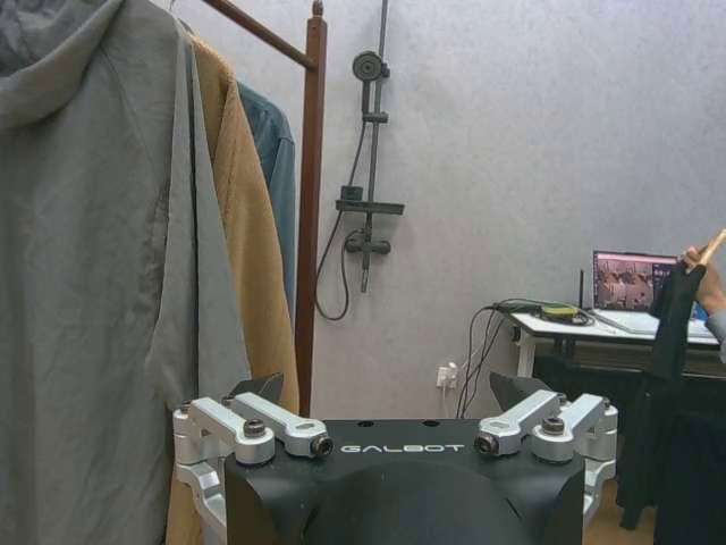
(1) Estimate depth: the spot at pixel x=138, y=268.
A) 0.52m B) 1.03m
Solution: A) 0.52m
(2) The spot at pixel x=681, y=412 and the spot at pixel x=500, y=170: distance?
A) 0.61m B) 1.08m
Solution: B) 1.08m
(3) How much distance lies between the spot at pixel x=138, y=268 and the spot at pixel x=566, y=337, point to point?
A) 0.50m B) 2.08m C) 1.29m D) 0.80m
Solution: C) 1.29m
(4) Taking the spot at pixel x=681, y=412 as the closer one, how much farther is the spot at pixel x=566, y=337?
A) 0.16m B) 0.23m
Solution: B) 0.23m
